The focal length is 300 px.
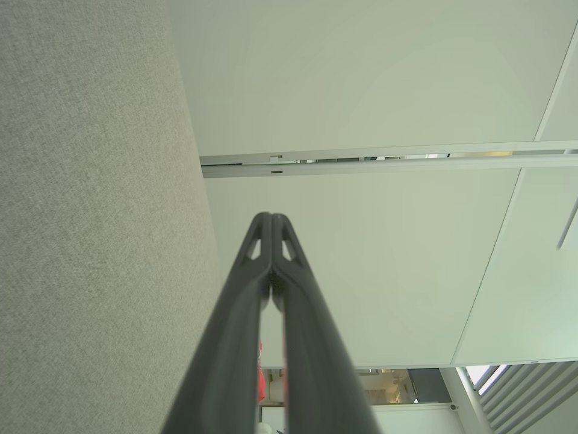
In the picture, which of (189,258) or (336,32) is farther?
(336,32)

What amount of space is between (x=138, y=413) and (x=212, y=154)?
2.214ft

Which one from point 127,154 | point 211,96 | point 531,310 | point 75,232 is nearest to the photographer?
point 75,232

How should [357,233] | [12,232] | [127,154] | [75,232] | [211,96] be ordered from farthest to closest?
[357,233] → [211,96] → [127,154] → [75,232] → [12,232]

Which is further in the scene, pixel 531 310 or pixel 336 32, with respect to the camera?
pixel 531 310

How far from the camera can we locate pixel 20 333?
0.495 feet

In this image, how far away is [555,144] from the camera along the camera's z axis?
0.769m

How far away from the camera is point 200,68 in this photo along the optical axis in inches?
27.84

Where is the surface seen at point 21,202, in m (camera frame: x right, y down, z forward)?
(-0.148, -0.008, 0.147)

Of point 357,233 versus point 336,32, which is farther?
point 357,233

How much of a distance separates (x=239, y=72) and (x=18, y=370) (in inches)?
27.88

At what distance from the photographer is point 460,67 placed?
0.688 m

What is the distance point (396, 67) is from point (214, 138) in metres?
0.484

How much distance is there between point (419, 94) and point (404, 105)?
39 millimetres

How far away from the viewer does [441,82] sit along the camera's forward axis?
27.73 inches

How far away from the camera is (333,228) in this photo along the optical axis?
90.8cm

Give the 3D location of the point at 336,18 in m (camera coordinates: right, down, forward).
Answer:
(0.107, -0.441, 0.644)

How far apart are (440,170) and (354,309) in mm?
548

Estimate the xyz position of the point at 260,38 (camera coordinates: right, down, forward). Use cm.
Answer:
(-6.5, -41.5, 66.5)

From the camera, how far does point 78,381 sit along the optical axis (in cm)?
19.3

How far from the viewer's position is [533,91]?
71.5 cm

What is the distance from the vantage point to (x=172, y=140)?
0.340 metres

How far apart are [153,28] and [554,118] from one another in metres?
0.914
